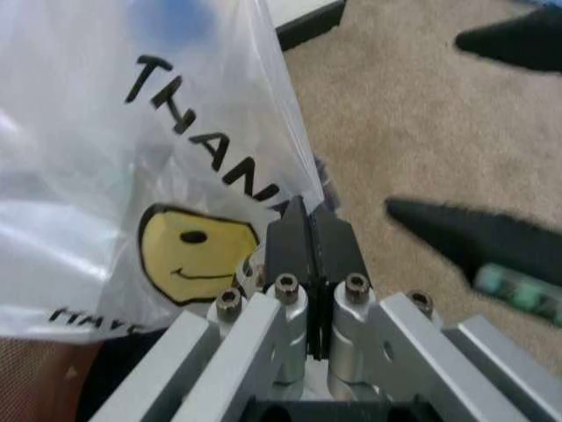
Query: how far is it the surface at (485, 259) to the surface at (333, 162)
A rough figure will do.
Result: 47cm
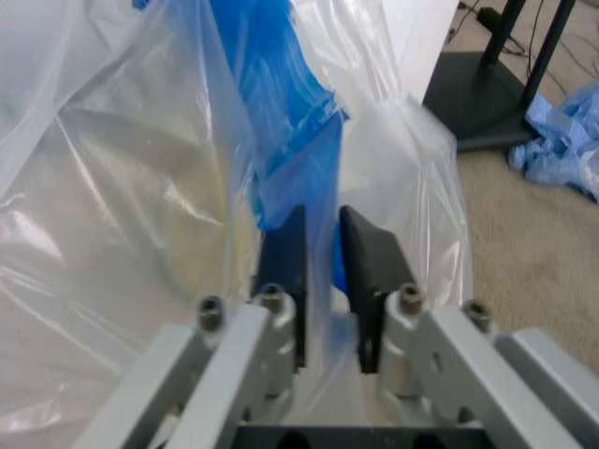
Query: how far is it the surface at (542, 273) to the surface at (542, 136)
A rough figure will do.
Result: 44cm
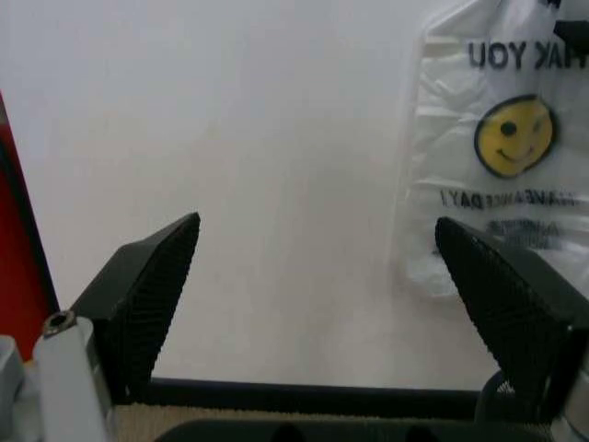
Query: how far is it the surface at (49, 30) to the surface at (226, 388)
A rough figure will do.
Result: 60cm
